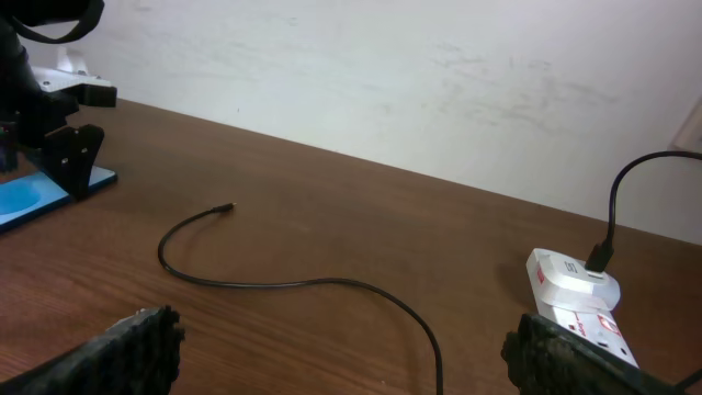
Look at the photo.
Give me the range from the camera to the surface at (x=124, y=290). Measure in inches. Format: JSON Answer: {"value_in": 11.9}
How far into the scene is the surface at (x=115, y=42), counting from the camera in inches? Format: JSON Answer: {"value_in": 25.5}
Determine the distance from the surface at (x=267, y=346) to the surface at (x=575, y=47). Measure in inches. Format: JSON Answer: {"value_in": 21.2}
